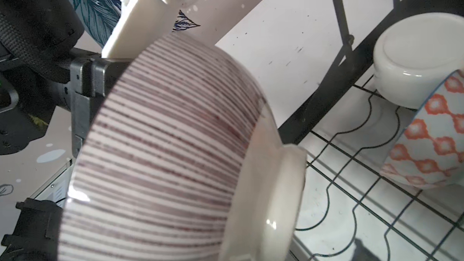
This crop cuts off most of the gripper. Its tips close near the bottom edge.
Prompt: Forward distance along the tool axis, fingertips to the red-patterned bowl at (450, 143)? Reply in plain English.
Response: 0.108 m.

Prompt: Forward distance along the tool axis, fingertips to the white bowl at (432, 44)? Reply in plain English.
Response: 0.229 m.

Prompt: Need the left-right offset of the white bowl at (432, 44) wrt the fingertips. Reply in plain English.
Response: It comes to 0.241 m right.

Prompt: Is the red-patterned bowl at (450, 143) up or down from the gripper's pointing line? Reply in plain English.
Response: Move the gripper down.

